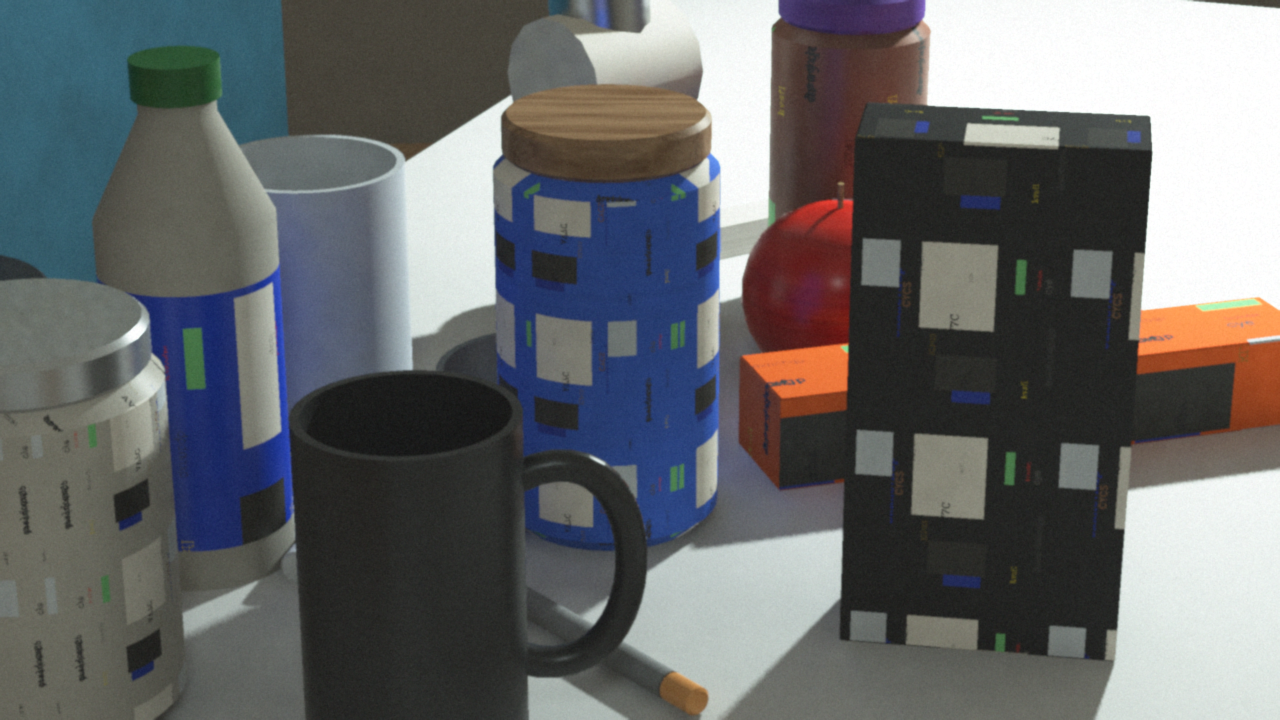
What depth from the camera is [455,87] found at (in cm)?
407.0

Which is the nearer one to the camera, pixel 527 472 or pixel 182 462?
pixel 527 472

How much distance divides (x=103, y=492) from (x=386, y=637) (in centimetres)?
9.5

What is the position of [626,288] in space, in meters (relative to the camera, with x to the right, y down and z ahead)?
(-0.005, -0.024, 0.870)

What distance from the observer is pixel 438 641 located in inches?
29.11

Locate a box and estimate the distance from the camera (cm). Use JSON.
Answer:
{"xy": [992, 376], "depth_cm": 80.6}

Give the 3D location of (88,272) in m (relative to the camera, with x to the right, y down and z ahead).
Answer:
(-0.368, -0.058, 1.722)

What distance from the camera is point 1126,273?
0.787m

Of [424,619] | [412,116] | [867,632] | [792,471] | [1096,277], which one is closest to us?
[424,619]

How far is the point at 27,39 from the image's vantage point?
5.316 feet

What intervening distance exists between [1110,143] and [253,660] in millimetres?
319

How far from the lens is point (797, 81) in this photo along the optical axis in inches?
42.70

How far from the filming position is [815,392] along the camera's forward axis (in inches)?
37.45

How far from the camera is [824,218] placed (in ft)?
3.382

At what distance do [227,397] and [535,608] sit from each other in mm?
125

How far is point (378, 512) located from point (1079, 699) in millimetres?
239

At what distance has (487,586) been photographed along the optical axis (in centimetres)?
74.2

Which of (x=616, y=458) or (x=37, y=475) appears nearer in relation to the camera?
(x=37, y=475)

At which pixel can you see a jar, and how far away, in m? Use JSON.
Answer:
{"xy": [611, 299], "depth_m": 0.871}
